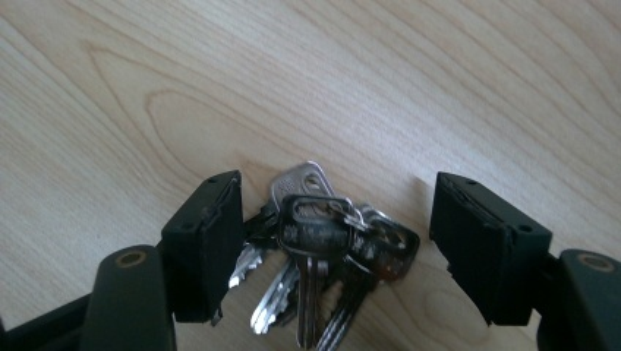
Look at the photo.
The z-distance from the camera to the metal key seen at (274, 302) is 10.9 centimeters.
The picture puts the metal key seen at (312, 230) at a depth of 10.7 centimeters.
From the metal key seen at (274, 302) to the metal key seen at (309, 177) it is 4.4 centimeters.
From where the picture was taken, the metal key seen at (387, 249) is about 10.7 centimeters away.
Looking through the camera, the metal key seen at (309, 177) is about 11.1 centimeters away.
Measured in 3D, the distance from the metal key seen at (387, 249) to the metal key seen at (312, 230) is 2.6 centimeters.
